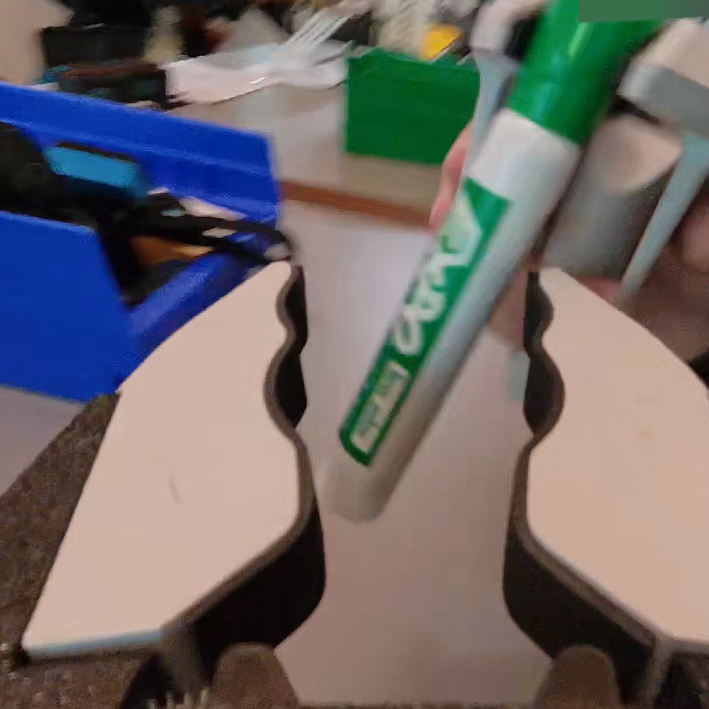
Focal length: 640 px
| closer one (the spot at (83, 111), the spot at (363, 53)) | spot at (83, 111) |
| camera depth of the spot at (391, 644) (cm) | 24 |
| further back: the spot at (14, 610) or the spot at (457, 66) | spot at (457, 66) |
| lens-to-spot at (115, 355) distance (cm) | 32 |
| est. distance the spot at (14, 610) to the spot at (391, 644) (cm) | 20 |
